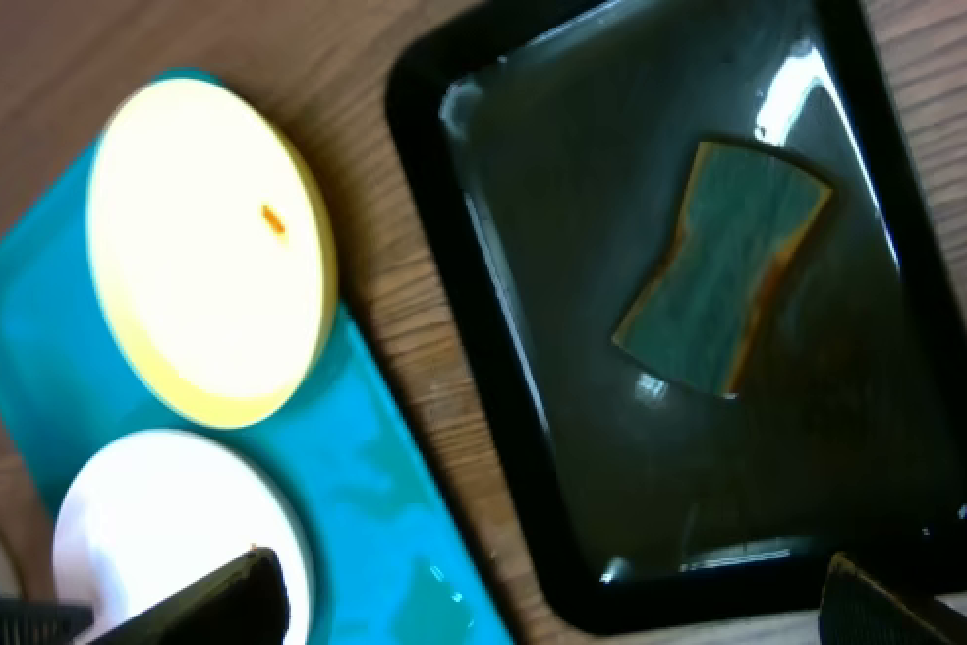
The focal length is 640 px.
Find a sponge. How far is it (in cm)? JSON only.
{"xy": [724, 266], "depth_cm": 24.7}
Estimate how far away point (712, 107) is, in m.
0.265
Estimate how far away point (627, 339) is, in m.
0.268
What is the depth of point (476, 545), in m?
0.340
